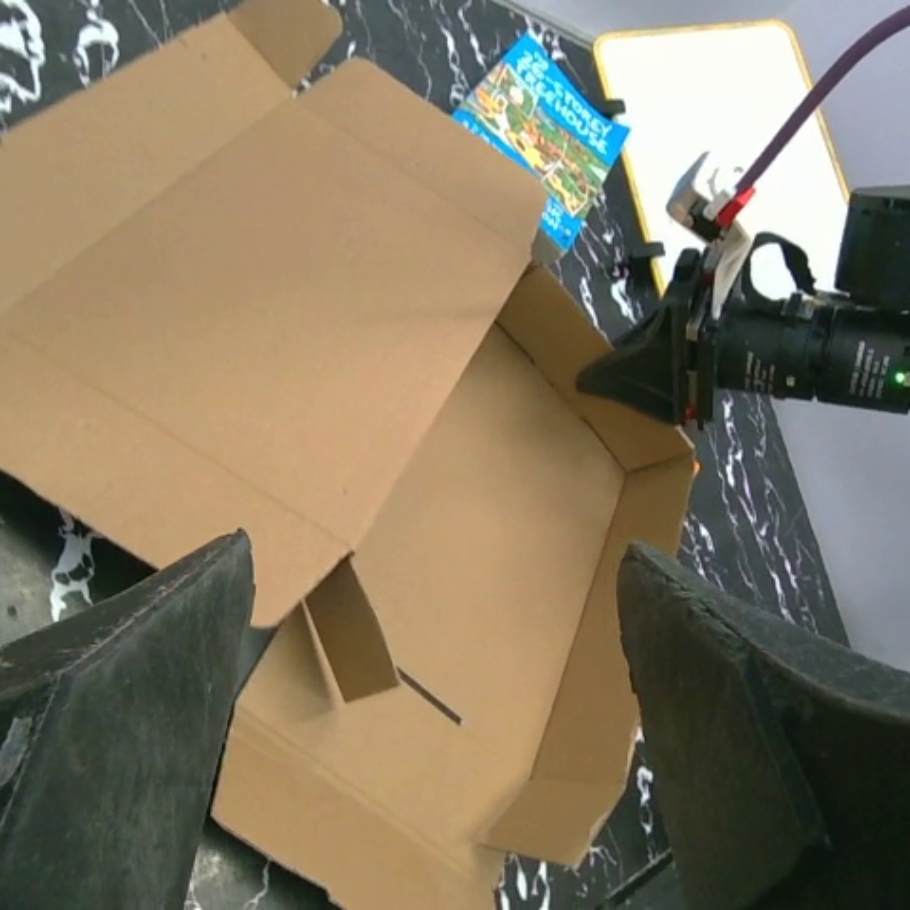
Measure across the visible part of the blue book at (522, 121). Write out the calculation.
True span ≈ 13.1 cm
Endpoints: (481, 82), (599, 193)
Span in the image = √((599 - 481)² + (193 - 82)²) = 162 px
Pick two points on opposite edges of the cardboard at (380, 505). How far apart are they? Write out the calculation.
True span ≈ 45.2 cm
Endpoints: (67, 101), (612, 804)
Span in the image = √((612 - 67)² + (804 - 101)²) = 890 px
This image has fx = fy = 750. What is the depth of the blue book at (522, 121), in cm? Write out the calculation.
Depth = focal length × true span / span in the image = 750 × 13.1 / 162 = 60.6 cm
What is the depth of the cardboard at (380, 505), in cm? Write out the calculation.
Depth = focal length × true span / span in the image = 750 × 45.2 / 890 = 38.1 cm
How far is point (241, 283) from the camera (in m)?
0.358
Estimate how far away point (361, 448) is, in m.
0.345
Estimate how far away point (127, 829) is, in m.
0.090
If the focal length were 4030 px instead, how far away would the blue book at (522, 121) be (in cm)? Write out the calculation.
Depth = focal length × true span / span in the image = 4030 × 13.1 / 162 = 325.9 cm
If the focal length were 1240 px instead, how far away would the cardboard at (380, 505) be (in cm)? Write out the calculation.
Depth = focal length × true span / span in the image = 1240 × 45.2 / 890 = 63.0 cm
